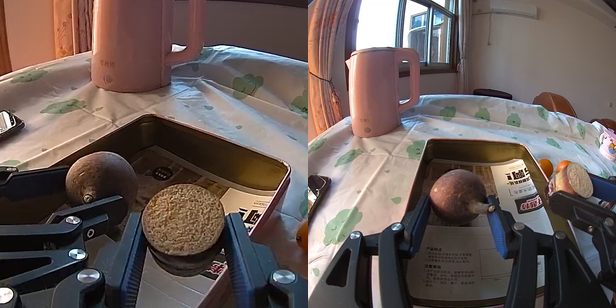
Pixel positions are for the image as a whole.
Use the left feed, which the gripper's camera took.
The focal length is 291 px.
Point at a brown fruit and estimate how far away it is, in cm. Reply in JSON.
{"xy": [101, 179], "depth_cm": 17.3}
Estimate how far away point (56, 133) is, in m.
0.334
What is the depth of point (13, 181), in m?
0.159
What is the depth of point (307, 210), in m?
0.237
